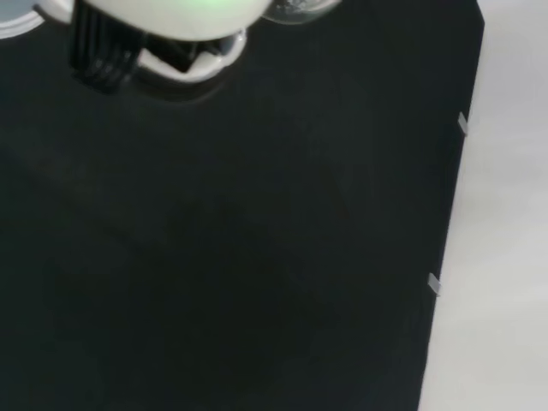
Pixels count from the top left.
When point (354, 288) and point (289, 89) are compared by distance to the camera, the closer is point (289, 89).
Point (421, 248) is at a depth of 76 centimeters.
Between point (357, 183) and point (296, 83), the one that lies farther from the camera is point (357, 183).
Of point (342, 241) and point (43, 95), the one with the larger depth is point (342, 241).
